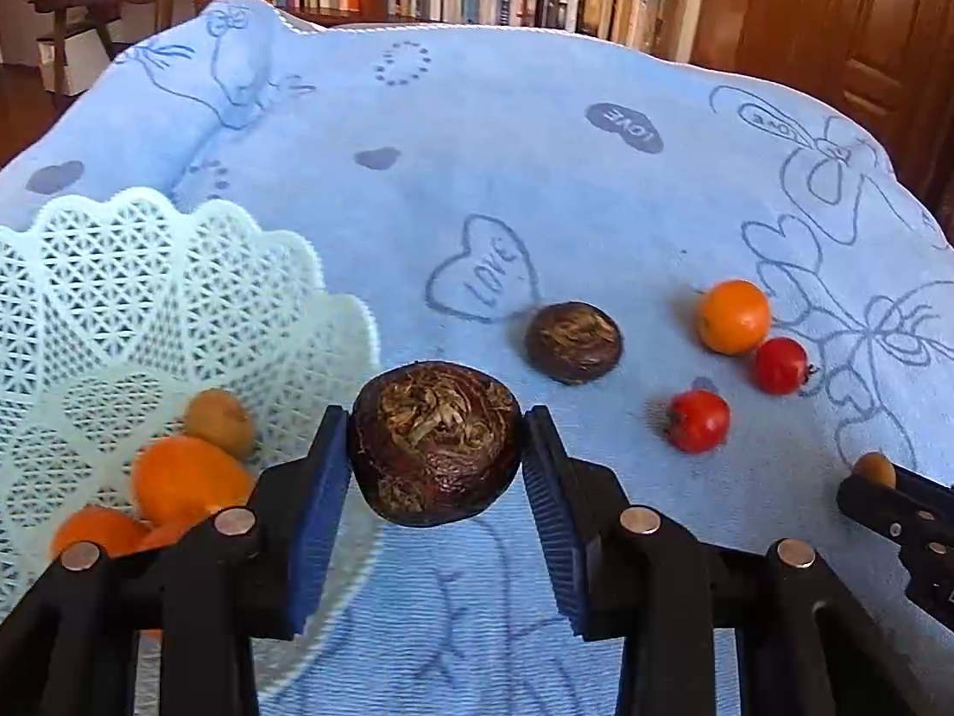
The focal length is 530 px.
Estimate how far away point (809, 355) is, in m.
0.237
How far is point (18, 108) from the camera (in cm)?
247.0
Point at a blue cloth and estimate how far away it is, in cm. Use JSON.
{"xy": [464, 176], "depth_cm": 33.3}
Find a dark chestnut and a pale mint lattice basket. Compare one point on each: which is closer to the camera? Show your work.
Dark chestnut: pixel (436, 434), depth ~ 10.8 cm
Pale mint lattice basket: pixel (61, 344), depth ~ 19.7 cm
Depths: 10.8 < 19.7
Closer: dark chestnut
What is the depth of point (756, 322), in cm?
22.4
